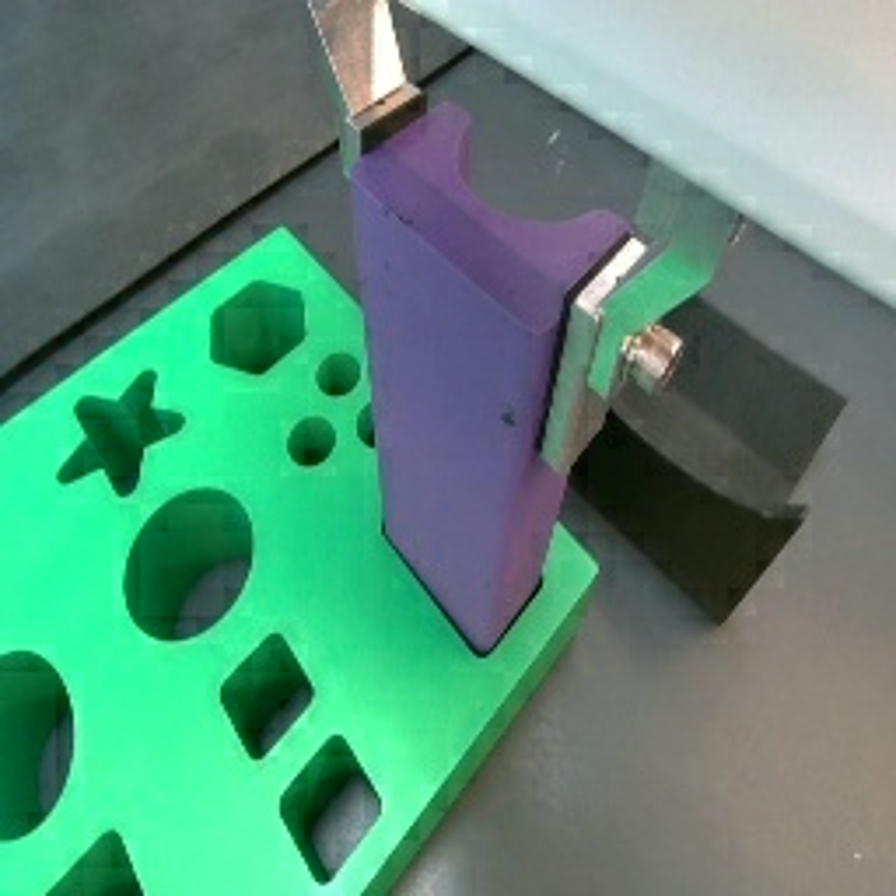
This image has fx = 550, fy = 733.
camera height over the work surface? It's 25.4cm up.
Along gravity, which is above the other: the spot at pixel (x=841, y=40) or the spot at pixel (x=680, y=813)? The spot at pixel (x=841, y=40) is higher.
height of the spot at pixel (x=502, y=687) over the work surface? Its height is 5.0cm.
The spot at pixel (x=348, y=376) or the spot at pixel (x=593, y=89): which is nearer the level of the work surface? It's the spot at pixel (x=348, y=376).
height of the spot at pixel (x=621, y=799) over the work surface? It's 0.0cm up.
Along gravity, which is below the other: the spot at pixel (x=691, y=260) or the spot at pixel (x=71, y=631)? The spot at pixel (x=71, y=631) is lower.
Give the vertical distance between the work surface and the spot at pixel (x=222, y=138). It's 3.5cm up.
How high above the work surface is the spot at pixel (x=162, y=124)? It's 5.4cm up.
